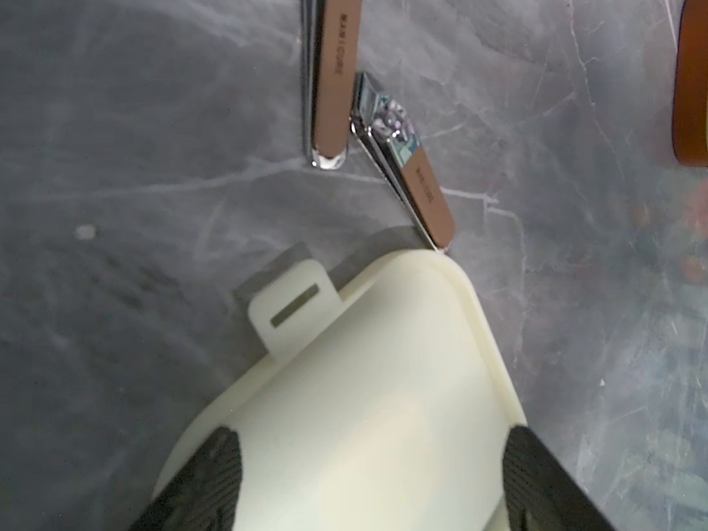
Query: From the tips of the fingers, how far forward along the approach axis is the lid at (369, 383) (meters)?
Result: 0.025 meters.
